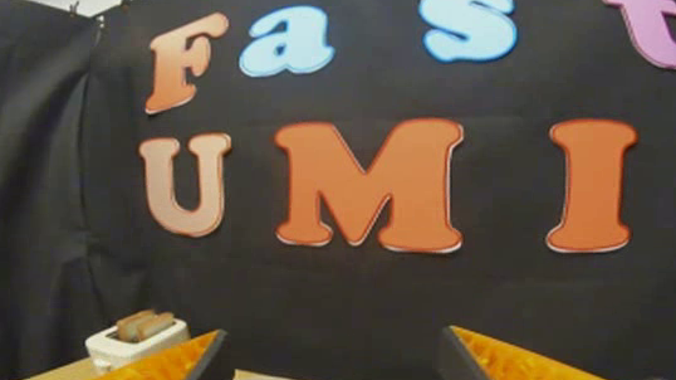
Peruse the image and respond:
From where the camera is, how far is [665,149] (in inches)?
22.24

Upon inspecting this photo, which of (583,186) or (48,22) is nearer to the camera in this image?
(583,186)

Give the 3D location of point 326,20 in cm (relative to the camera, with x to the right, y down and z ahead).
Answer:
(-2.2, -39.5, 77.5)

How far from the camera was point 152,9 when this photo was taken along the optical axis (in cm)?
95.0

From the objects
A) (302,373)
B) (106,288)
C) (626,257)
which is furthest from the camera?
(106,288)

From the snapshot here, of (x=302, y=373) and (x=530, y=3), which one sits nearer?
(x=530, y=3)

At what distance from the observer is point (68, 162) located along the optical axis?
987 mm

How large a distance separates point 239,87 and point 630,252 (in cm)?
85.7

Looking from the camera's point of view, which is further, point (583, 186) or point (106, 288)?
point (106, 288)

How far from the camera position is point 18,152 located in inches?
33.66

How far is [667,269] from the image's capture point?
55.6cm

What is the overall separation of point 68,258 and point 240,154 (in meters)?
0.627

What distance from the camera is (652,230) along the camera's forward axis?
572 millimetres

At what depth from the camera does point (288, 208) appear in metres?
0.799

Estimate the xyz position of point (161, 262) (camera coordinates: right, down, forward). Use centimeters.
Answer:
(-42.6, 20.0, 91.9)

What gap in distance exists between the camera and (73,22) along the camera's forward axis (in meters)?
0.989

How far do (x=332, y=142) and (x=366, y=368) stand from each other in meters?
0.505

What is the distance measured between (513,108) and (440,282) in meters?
0.372

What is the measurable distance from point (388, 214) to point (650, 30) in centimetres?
67.1

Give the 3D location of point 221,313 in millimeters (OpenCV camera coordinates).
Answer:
(-257, 315, 851)

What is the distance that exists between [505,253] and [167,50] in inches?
36.32

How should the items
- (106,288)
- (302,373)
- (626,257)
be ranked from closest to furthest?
(626,257) → (302,373) → (106,288)

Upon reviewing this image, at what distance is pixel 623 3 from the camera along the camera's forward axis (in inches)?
22.56
